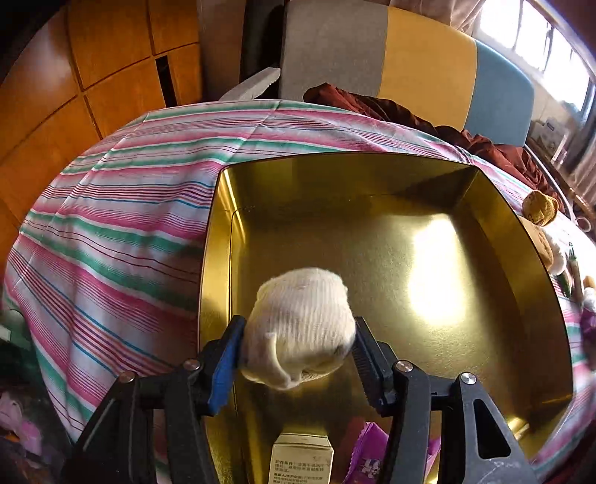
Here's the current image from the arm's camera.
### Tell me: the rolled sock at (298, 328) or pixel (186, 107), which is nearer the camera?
rolled sock at (298, 328)

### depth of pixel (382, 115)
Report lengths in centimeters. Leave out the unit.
39.1

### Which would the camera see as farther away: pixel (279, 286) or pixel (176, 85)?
pixel (176, 85)

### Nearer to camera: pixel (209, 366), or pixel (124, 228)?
pixel (209, 366)

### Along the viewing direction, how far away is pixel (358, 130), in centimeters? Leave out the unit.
30.2

